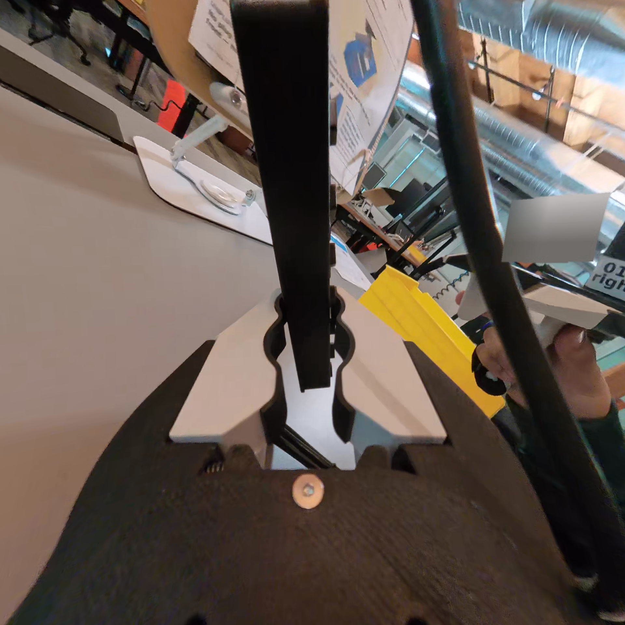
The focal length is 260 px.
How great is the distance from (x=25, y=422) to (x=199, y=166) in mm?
476

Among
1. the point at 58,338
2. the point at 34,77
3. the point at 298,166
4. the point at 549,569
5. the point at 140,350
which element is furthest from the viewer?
the point at 34,77

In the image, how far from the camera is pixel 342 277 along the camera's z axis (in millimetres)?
614

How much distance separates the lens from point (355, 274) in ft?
2.38

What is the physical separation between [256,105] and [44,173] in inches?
10.66

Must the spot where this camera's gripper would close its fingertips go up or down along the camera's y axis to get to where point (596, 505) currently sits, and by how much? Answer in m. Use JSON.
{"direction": "down", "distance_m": 0.052}

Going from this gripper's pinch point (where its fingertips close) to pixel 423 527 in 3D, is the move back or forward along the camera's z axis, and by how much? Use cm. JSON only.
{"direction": "back", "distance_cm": 10.7}

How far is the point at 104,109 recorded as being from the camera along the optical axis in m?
0.37

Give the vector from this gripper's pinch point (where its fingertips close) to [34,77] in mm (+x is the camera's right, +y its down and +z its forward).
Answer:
(-325, -260, 153)

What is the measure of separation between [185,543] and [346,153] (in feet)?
1.46

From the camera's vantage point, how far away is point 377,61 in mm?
363

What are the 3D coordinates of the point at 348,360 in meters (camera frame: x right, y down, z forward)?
(0.012, 0.017, 0.091)

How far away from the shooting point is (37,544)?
0.321 ft

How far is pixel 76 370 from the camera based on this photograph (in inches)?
5.60

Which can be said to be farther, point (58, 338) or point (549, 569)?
point (58, 338)

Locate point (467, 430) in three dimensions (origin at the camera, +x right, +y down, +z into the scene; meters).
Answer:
(0.038, 0.029, 0.065)

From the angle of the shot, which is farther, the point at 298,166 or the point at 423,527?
the point at 298,166

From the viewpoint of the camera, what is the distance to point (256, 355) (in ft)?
0.28

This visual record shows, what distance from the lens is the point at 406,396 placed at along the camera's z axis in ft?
0.24

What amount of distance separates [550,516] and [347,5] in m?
0.59

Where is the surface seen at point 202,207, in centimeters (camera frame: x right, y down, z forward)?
(-15.4, -14.7, 36.6)

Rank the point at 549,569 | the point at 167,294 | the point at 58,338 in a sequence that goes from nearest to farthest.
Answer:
the point at 549,569
the point at 58,338
the point at 167,294

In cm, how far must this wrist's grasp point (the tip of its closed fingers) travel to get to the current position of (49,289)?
16.1

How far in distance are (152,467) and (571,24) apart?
3.48 meters

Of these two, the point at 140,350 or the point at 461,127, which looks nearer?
the point at 461,127

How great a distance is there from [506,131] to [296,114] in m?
5.84

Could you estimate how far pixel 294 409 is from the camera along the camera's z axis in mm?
231
